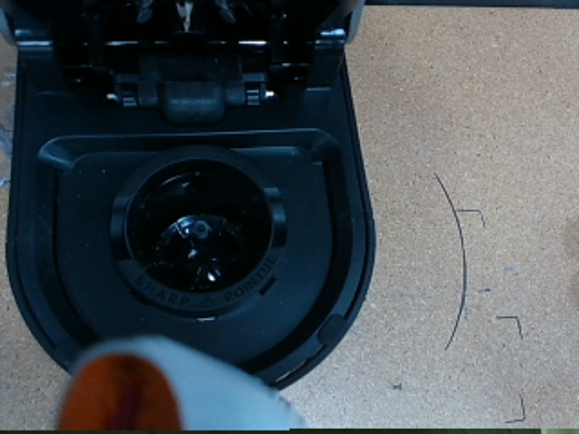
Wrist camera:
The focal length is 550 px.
### At which pixel can you see the tabletop, and how far away, in cm? Return JSON.
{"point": [462, 254], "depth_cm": 49}

### Work out how far the surface at (x=38, y=29) is from the camera's viewpoint. Answer in cm. No need to be exact. Return JSON.
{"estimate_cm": 17}

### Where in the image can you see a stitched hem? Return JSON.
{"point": null}

### Give the pixel coordinates of the round chamber. Return JSON.
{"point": [199, 235]}

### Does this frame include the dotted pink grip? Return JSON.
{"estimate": false}

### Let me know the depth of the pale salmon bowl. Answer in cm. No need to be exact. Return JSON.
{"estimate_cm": null}

